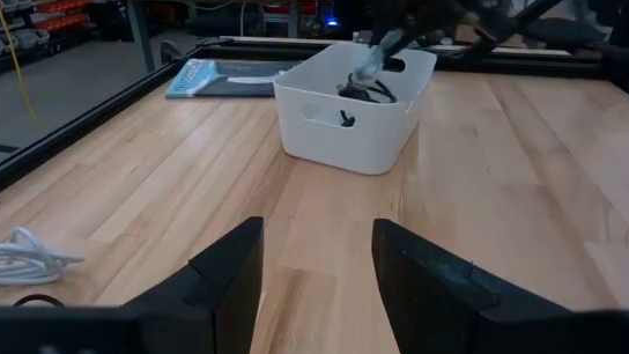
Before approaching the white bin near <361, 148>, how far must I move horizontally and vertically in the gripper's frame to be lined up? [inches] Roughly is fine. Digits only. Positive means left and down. [-2, 2]
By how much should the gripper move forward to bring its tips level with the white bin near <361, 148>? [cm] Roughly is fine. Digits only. 26
